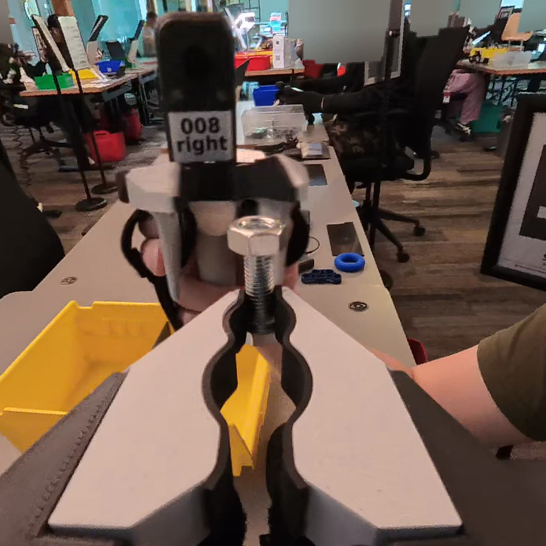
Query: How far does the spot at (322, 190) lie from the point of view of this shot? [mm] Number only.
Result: 1414
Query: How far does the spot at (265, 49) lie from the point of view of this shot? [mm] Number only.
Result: 4613
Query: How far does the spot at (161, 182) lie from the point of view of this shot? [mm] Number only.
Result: 147
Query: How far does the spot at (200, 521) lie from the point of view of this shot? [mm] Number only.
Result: 66
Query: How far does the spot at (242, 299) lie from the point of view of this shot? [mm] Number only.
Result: 125
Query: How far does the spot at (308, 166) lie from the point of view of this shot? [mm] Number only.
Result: 1668
